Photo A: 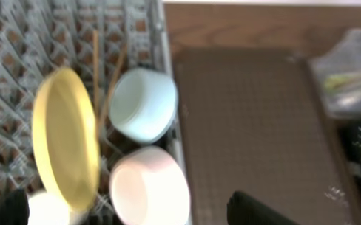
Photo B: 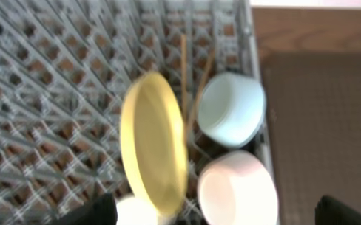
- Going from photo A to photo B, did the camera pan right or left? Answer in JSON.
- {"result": "left"}
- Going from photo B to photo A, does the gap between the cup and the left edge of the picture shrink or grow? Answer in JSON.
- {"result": "shrink"}
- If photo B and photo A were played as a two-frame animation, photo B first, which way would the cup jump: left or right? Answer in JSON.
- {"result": "left"}
